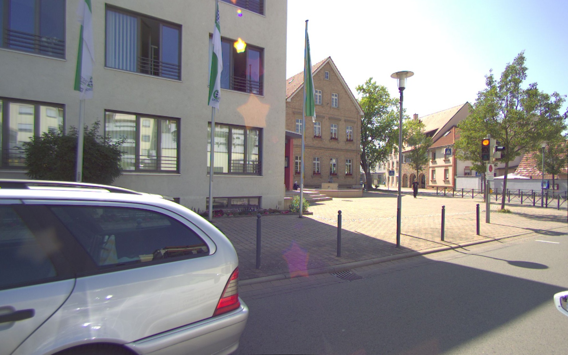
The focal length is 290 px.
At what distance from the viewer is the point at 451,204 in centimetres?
1770

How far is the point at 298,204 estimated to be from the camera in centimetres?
1067

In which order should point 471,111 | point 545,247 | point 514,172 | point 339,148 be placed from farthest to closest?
point 514,172
point 339,148
point 471,111
point 545,247

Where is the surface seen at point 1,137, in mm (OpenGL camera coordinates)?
(-8014, 1149, -8199)

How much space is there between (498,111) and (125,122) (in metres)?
16.8

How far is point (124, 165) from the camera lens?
9.96m

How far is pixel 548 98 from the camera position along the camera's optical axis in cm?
1397

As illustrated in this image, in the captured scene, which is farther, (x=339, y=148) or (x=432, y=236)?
(x=339, y=148)

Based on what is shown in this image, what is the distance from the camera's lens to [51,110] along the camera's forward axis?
9004mm

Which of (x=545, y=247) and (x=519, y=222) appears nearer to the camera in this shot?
(x=545, y=247)

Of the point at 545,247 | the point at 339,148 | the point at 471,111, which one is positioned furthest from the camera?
the point at 339,148

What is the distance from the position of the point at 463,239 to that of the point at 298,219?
473 centimetres

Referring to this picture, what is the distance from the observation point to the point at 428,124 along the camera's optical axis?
58631 millimetres

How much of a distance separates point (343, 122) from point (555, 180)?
76.9 ft

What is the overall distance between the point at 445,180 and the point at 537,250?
1795 inches

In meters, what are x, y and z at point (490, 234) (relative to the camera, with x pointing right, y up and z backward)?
(5.87, -1.51, -8.39)

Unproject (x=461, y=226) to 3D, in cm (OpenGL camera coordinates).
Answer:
(575, -148, -957)

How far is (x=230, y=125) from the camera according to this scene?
39.7ft

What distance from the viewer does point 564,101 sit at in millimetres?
13480

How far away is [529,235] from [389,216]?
4316 mm

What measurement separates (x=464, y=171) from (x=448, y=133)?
6.80 m

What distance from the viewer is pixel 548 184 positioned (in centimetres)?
3091

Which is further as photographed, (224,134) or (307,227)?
(224,134)
